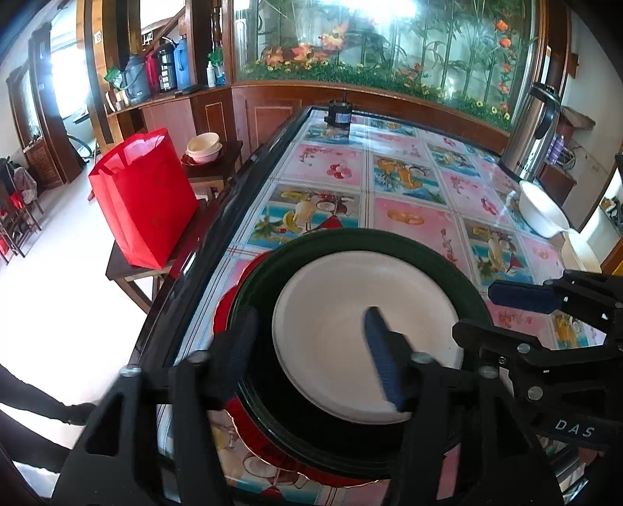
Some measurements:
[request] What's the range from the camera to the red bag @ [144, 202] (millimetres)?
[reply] Roughly 427 mm from the viewpoint.
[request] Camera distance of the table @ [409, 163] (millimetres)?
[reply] It's roughly 414 mm from the lens.
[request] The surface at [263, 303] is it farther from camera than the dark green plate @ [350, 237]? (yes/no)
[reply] no
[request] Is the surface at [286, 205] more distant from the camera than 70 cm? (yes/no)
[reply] no
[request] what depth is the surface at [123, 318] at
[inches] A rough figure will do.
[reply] It's about 35 in away.
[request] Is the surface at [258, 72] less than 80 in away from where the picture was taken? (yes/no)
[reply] yes
